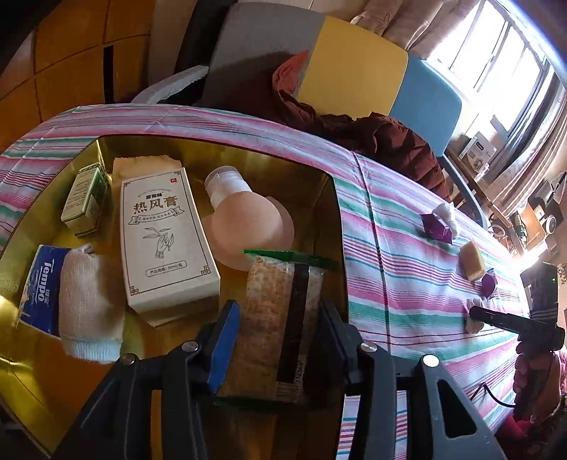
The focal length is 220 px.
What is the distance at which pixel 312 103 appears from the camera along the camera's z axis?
0.714 m

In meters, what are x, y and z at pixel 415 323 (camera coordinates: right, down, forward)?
(0.145, 0.082, 0.188)

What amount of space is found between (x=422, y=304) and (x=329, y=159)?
0.247 metres

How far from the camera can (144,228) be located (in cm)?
10.9

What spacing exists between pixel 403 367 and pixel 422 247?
260 millimetres

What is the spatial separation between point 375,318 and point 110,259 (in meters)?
0.221

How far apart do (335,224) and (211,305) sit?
0.107m

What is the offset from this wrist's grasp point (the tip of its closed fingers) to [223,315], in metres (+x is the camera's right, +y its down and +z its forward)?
(-0.027, -0.001, -0.031)

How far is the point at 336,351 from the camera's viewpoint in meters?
0.079

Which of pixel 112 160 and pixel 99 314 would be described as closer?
pixel 99 314

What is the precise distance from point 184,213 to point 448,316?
31.0 cm

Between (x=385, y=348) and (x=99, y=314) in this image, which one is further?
(x=385, y=348)

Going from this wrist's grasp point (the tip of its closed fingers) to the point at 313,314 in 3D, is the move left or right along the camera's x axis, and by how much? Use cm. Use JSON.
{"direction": "right", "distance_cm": 2.1}

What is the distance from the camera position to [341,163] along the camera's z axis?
32.0cm

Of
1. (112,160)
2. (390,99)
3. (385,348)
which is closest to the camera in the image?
(385,348)

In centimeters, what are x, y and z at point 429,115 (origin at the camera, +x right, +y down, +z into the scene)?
(66.9, -58.6, 66.1)

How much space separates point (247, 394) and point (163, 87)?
0.690 m

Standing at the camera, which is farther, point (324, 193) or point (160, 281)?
point (324, 193)

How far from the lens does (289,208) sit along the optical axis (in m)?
0.226

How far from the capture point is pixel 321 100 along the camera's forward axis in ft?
2.298

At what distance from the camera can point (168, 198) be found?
12.6cm

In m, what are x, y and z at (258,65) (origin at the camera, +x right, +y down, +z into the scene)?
(-0.076, -0.693, 0.616)

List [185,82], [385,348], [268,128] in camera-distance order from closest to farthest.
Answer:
[385,348] < [268,128] < [185,82]

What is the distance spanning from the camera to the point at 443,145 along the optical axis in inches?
29.26

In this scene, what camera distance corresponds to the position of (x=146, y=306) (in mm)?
94

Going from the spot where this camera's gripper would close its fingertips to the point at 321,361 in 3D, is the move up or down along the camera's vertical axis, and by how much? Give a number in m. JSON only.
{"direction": "down", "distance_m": 0.030}

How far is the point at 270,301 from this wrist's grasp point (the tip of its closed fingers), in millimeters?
7
